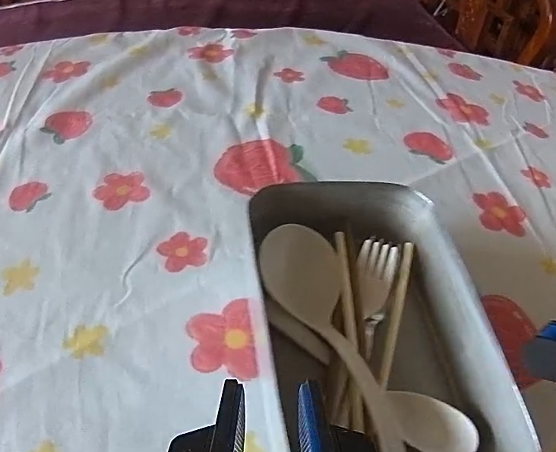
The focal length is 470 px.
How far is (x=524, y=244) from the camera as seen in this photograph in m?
0.36

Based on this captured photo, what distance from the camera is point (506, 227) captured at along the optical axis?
14.58 inches

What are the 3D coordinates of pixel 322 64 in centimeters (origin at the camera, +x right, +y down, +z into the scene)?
(5.3, -19.4, 53.7)

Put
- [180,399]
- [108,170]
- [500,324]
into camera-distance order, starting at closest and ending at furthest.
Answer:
[180,399], [500,324], [108,170]

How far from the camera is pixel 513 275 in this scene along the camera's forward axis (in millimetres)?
331

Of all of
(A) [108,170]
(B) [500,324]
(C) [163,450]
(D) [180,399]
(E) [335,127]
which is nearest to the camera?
(C) [163,450]

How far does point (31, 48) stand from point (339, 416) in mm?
574

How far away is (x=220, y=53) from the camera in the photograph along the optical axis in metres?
0.53

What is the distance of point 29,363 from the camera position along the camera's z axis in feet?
0.78

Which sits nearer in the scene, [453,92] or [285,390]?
[285,390]

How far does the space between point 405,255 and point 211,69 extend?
318 mm

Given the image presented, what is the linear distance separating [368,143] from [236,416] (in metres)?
0.36

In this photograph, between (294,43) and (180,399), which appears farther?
(294,43)

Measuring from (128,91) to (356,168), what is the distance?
0.803 ft

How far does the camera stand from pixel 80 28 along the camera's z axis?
0.84 metres

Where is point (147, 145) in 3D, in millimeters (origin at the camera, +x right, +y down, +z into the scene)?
(-112, -71, 390)

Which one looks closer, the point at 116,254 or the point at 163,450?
the point at 163,450

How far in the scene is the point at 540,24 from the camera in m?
0.71

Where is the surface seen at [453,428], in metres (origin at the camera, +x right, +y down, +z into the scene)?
(0.094, 0.105, 0.219)

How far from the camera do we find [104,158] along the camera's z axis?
0.37m

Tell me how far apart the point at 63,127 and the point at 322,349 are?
31.5cm

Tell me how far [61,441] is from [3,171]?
0.25 meters

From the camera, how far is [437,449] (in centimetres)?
21.1
